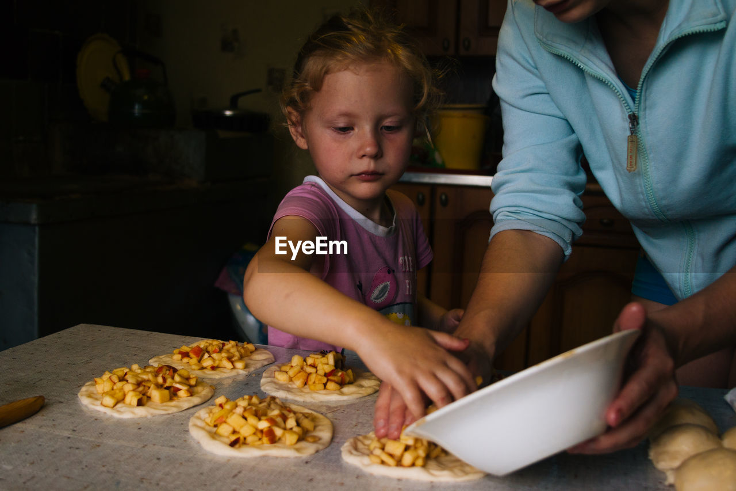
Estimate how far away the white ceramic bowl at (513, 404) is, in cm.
54.7
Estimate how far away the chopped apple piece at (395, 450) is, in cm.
70.8
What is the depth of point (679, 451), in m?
0.717
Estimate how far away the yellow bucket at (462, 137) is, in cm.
258.0
